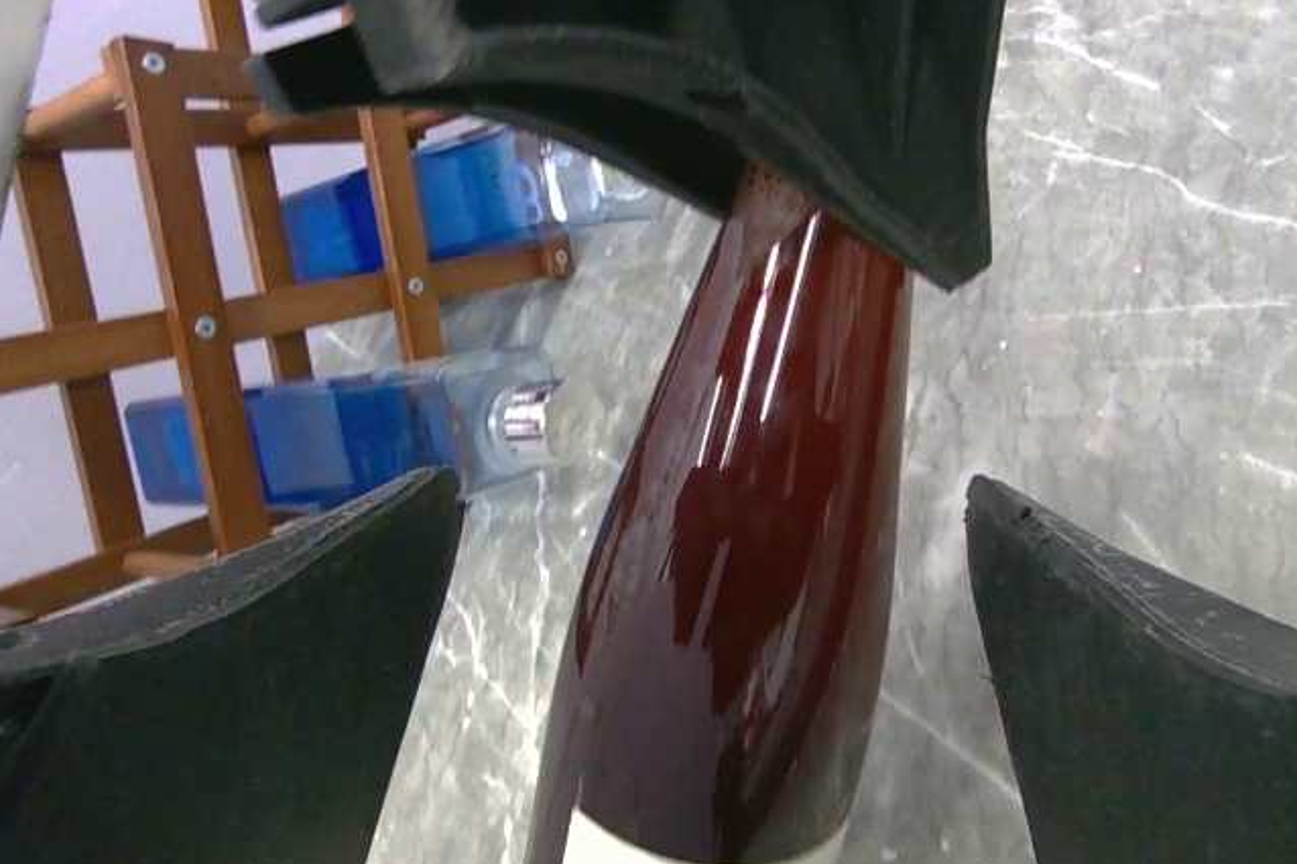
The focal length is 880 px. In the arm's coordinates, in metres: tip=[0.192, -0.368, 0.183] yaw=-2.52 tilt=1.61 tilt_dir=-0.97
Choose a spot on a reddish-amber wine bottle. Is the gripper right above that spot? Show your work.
Reddish-amber wine bottle: at (714, 696)
Where the gripper would land: (737, 521)
Offset right in the image ~ -0.015 m
Offset up in the image ~ -0.023 m
Image right, in the arm's axes = (cos(yaw), sin(yaw)) = (cos(-2.52), sin(-2.52)) = (-0.813, -0.582)
Image up, in the arm's axes = (-sin(yaw), cos(yaw)) = (0.582, -0.813)
Move = offset right * image right + offset up * image up = -0.015 * (-0.813, -0.582) + (-0.023) * (0.582, -0.813) = (-0.001, 0.027) m
Goal = tip + move = (0.192, -0.368) + (-0.001, 0.027) = (0.191, -0.341) m
Distance to move = sqrt((-0.001)**2 + 0.027**2) = 0.027 m
Lined up (within 0.02 m)? 0.027 >= 0.02, so no
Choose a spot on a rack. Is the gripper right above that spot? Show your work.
Rack: at (200, 320)
Where the gripper would land: (737, 521)
Offset right in the image ~ -0.245 m
Offset up in the image ~ 0.163 m
Image right, in the arm's axes = (cos(yaw), sin(yaw)) = (cos(-2.52), sin(-2.52)) = (-0.813, -0.582)
Image up, in the arm's axes = (-sin(yaw), cos(yaw)) = (0.582, -0.813)
Move = offset right * image right + offset up * image up = -0.245 * (-0.813, -0.582) + 0.163 * (0.582, -0.813) = (0.294, 0.010) m
Goal = tip + move = (0.192, -0.368) + (0.294, 0.010) = (0.486, -0.358) m
Distance to move = sqrt(0.294**2 + 0.010**2) = 0.294 m
Lined up (within 0.02 m)? 0.294 >= 0.02, so no
